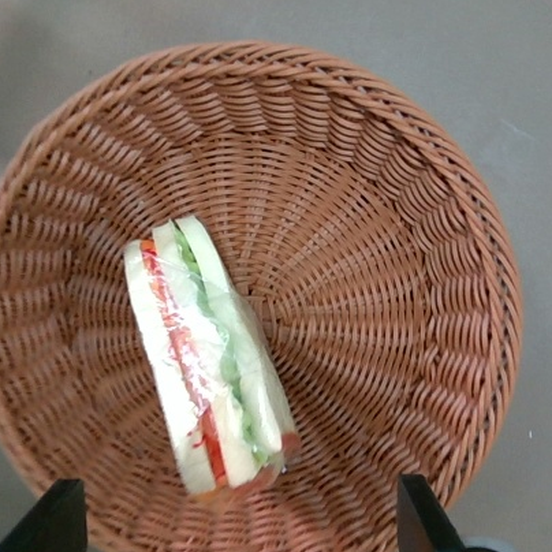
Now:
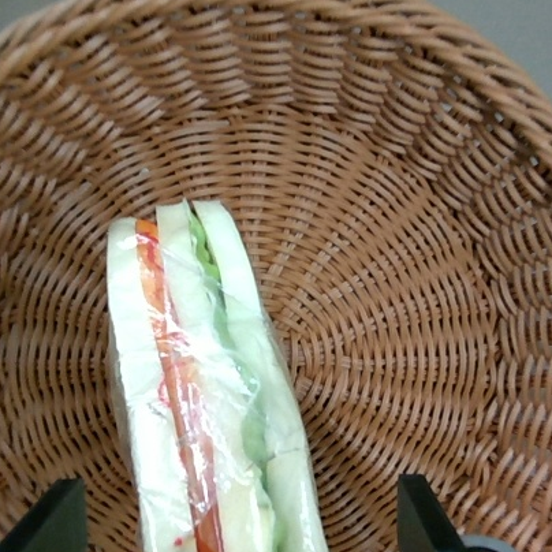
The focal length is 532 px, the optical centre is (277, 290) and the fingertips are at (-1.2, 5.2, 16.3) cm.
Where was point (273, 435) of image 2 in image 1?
[239, 365]
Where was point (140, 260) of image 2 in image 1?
[146, 269]
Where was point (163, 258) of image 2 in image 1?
[161, 265]
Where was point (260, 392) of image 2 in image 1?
[229, 341]
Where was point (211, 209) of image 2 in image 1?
[188, 223]
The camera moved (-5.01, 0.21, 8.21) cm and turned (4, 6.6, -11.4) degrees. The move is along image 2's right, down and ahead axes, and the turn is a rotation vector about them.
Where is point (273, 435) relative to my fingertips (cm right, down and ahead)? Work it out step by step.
In image 1: (239, 365)
Lens distortion: small
Without the rotation = (239, 365) rotated by (-4, -6.6, 11.4) degrees = (158, 389)
Shift in x = 158 − 273 = -115 px
Pixels from centre = 158 − 277 = -119 px
Depth = (focal length × move right − pixels from centre × move ahead) ÷ shift = (532 × (-5.01) − (-119) × 8.21) ÷ (-115) = (-2665.32 − (-976.99)) ÷ (-115) = -1688.33 ÷ (-115) = 14.7 cm
Right of the camera = (x − centre x) × depth ÷ focal length = (273 − 277) × 14.7 ÷ 532 = -0.1 cm
Down from the camera = (y − centre y) × depth ÷ focal length = (435 − 290) × 14.7 ÷ 532 = 4.0 cm
Offset = (right, down, depth) − fingertips = (-0.1, 4.0, 14.7) − (-1.2, 5.2, 16.3) = (1.1, -1.2, -1.6) cm
Between the fingers? maybe
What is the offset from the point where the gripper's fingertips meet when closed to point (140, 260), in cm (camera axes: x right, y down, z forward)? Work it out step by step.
In image 1: (146, 269)
Lens distortion: small
Without the rotation = (146, 269) rotated by (-4, -6.6, 11.4) degrees = (83, 273)
Shift in x = 83 − 140 = -57 px
Pixels from centre = 83 − 277 = -194 px
Depth = (focal length × move right − pixels from centre × move ahead) ÷ shift = (532 × (-5.01) − (-194) × 8.21) ÷ (-57) = (-2665.32 − (-1592.74)) ÷ (-57) = -1072.58 ÷ (-57) = 18.8 cm
Right of the camera = (x − centre x) × depth ÷ focal length = (140 − 277) × 18.8 ÷ 532 = -4.8 cm
Down from the camera = (y − centre y) × depth ÷ focal length = (260 − 290) × 18.8 ÷ 532 = -1.1 cm
Offset = (right, down, depth) − fingertips = (-4.8, -1.1, 18.8) − (-1.2, 5.2, 16.3) = (-3.6, -6.3, 2.5) cm
Between the fingers? no
